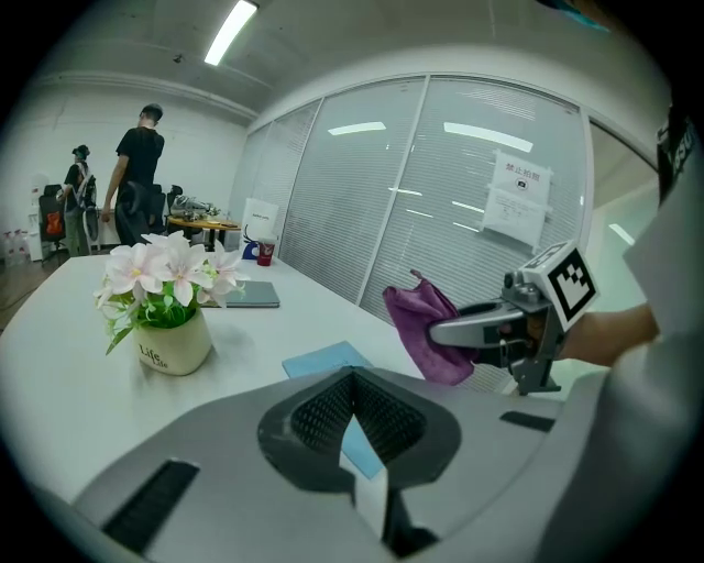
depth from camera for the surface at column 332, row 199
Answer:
Somewhere near 124.8 cm.
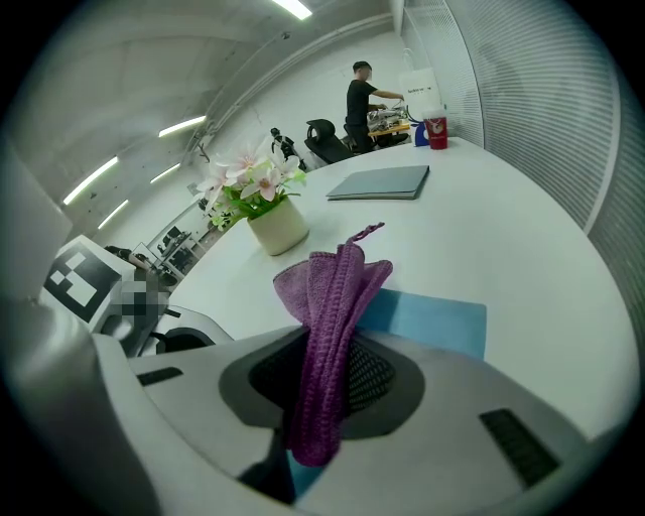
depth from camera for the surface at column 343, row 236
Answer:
Somewhere near 23.8 cm.
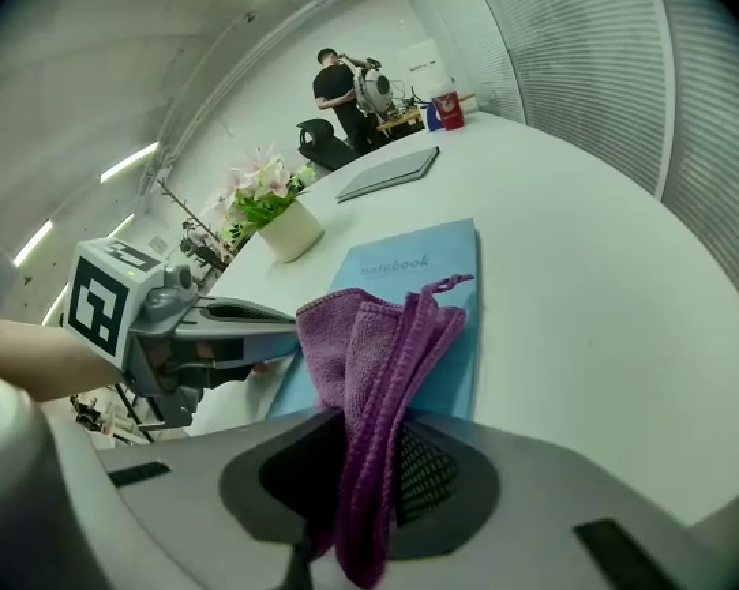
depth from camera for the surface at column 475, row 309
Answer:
Somewhere near 12.7 cm.
